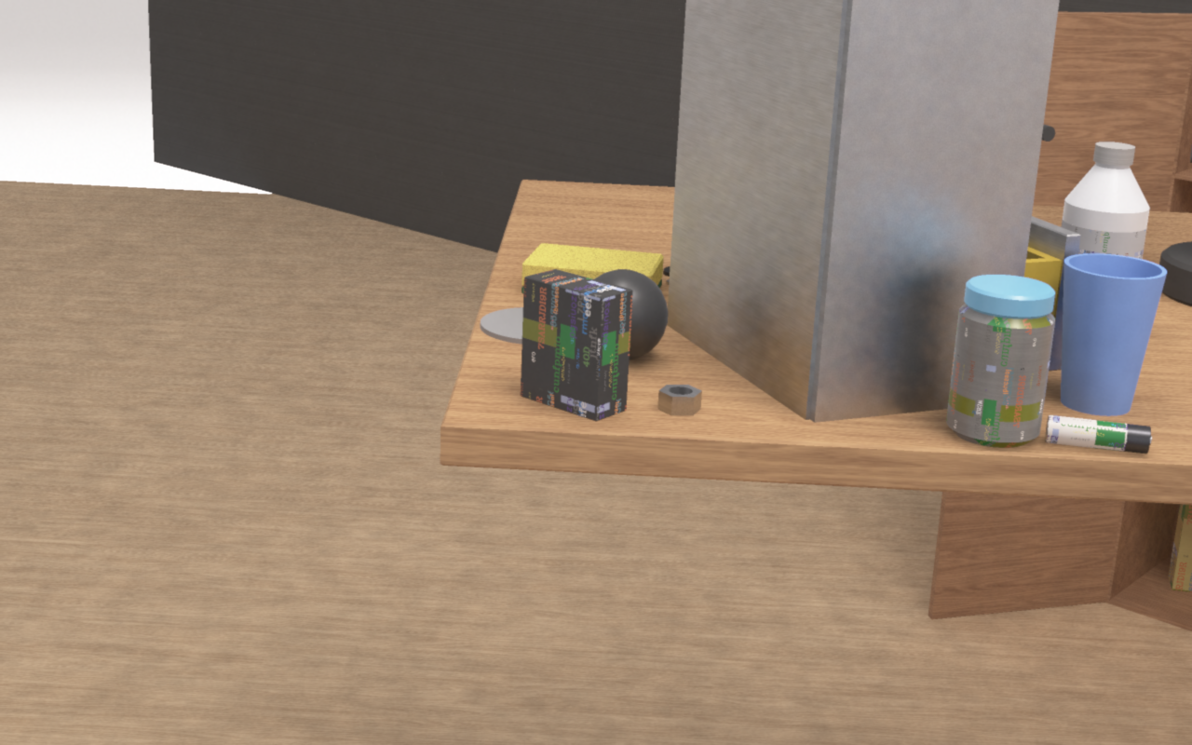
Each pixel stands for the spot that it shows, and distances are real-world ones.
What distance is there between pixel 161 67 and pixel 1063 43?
417.7cm

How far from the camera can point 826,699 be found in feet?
8.82

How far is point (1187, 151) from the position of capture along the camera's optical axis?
9.325ft

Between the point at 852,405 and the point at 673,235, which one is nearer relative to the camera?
the point at 852,405

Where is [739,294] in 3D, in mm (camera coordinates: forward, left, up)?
(1227, -103, 56)

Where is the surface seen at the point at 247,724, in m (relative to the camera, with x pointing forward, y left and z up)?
(2.538, 0.517, -0.523)

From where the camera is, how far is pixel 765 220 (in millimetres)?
1182

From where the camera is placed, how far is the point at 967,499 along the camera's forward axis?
2912 mm

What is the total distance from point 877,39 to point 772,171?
130mm

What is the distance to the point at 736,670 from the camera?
276.9 centimetres

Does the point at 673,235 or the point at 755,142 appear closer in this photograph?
the point at 755,142

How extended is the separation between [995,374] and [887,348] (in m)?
0.08

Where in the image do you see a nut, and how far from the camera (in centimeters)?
(680, 399), 114.4 centimeters

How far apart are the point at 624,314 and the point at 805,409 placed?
14.0 cm

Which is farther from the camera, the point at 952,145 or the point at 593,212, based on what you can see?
the point at 593,212

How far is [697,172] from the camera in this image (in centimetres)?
127.5

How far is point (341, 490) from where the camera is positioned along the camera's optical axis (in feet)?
11.18

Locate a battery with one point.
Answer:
(1098, 434)

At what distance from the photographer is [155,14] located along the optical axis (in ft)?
19.98
